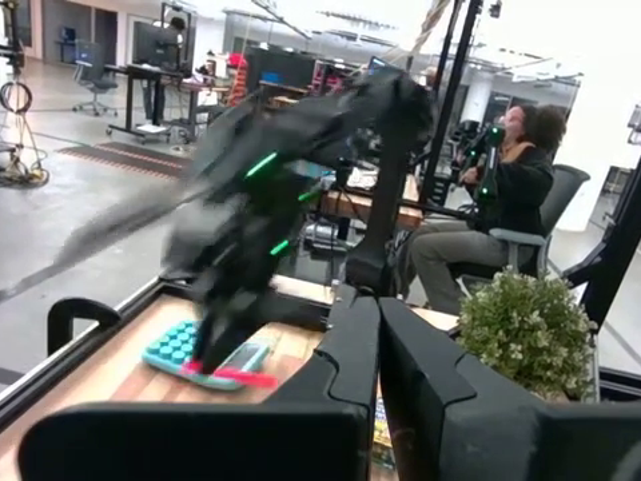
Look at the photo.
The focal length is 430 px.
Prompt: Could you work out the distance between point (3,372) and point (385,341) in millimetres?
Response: 2154 mm

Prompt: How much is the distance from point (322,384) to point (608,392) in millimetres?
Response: 860 mm

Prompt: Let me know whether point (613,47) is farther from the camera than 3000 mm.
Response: yes

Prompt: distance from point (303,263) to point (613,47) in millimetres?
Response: 4108 mm

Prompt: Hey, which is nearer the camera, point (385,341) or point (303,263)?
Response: point (385,341)

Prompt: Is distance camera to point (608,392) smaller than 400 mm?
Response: no

